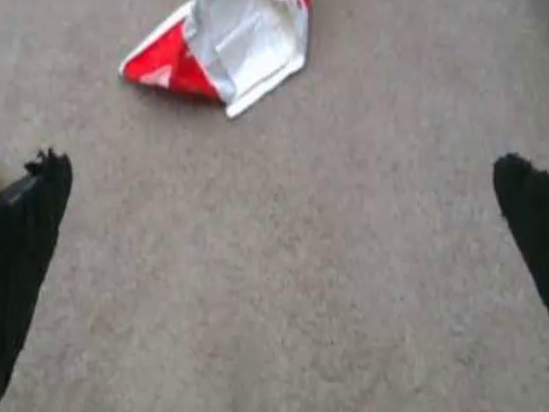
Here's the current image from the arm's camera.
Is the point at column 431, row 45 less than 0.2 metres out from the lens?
no

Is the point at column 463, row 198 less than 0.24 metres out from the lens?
no

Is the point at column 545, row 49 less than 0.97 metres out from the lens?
yes

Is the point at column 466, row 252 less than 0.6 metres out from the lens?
yes

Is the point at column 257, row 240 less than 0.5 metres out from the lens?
yes

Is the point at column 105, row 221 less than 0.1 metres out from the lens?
no

